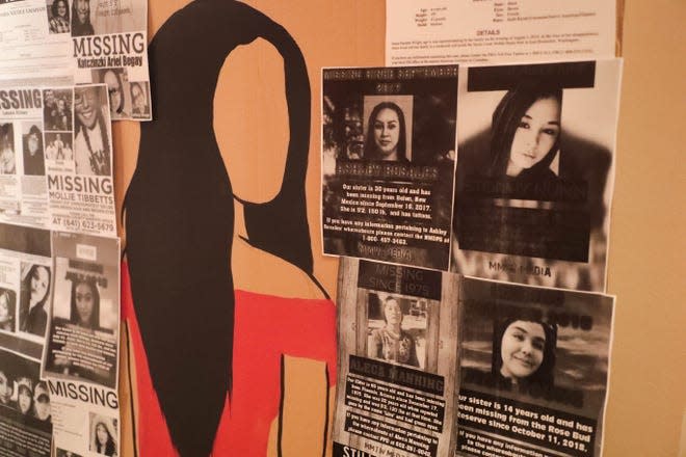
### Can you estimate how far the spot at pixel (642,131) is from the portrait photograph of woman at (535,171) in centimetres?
12.9

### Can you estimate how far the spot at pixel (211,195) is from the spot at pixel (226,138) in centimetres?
9.6

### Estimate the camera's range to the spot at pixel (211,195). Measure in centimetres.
112.1

